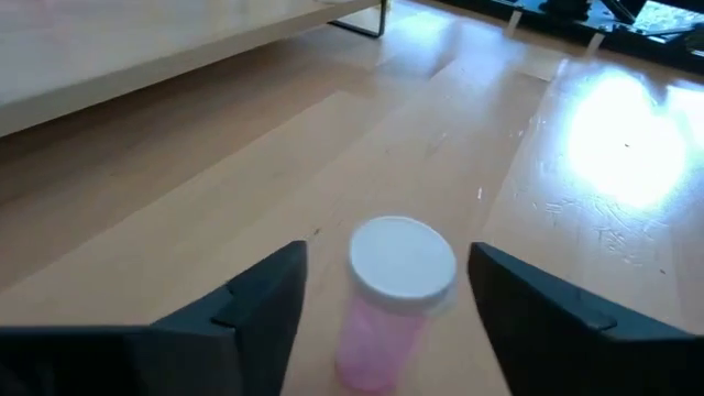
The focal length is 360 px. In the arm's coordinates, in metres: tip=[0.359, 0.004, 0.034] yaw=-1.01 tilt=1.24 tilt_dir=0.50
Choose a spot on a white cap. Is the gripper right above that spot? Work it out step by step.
White cap: pixel (398, 288)
Where the gripper would land: (388, 263)
Error right in the image ≈ -0.004 m
Error up in the image ≈ -0.023 m
Image right, in the arm's axes = (cos(yaw), sin(yaw)) = (cos(-1.01), sin(-1.01)) = (0.532, -0.847)
Image up, in the arm's axes = (-sin(yaw), cos(yaw)) = (0.847, 0.532)
Move = error right · image right + error up · image up = -0.004 · (0.532, -0.847) + (-0.023) · (0.847, 0.532) = (-0.022, -0.009) m
Target = tip + move = (0.359, 0.004) + (-0.022, -0.009) = (0.337, -0.005) m
Length of the move = √((-0.022)² + (-0.009)²) = 0.024 m
Lined up (within 0.02 m)? 0.024 ≥ 0.02, so no
